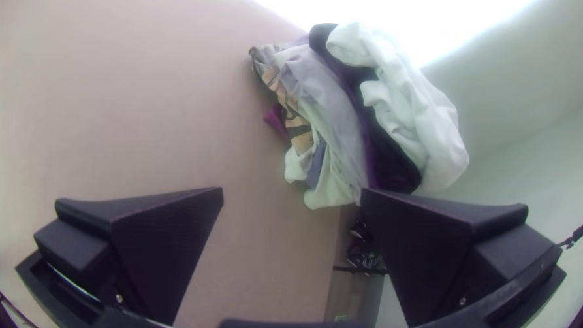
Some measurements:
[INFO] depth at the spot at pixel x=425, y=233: 5.9 centimeters
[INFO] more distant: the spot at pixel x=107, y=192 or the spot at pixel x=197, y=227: the spot at pixel x=107, y=192
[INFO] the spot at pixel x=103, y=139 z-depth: 20.8 centimeters
